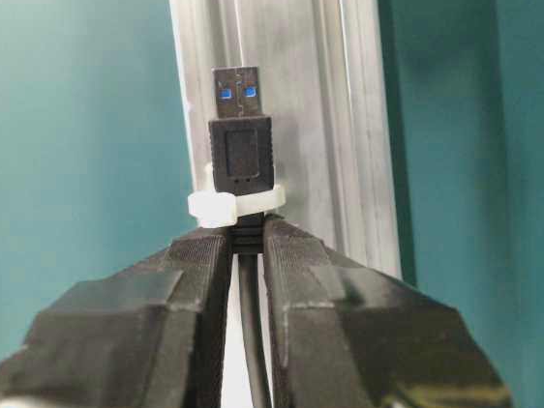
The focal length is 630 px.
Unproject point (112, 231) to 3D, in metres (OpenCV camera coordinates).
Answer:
(-0.055, 0.010, 0.216)

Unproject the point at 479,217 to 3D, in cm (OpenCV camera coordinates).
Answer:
(7.0, 0.4, 21.5)

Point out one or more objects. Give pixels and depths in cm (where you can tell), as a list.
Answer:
- plug (240, 147): 15.5 cm
- silver rail (316, 89): 19.3 cm
- white ring (235, 204)

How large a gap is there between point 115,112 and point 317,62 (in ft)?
0.231

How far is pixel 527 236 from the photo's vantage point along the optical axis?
21.6 cm

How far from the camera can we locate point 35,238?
0.709ft

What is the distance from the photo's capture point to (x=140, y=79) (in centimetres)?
21.0

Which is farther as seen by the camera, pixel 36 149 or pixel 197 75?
pixel 36 149

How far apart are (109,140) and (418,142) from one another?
104mm

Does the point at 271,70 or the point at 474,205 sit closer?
the point at 271,70

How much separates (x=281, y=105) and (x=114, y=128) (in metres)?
0.059

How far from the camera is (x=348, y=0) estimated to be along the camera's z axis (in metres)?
0.190

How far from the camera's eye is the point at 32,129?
0.212 meters

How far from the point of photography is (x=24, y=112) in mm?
211

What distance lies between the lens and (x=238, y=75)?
0.157 metres

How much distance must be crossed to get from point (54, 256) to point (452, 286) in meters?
0.138

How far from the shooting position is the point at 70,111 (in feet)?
0.693
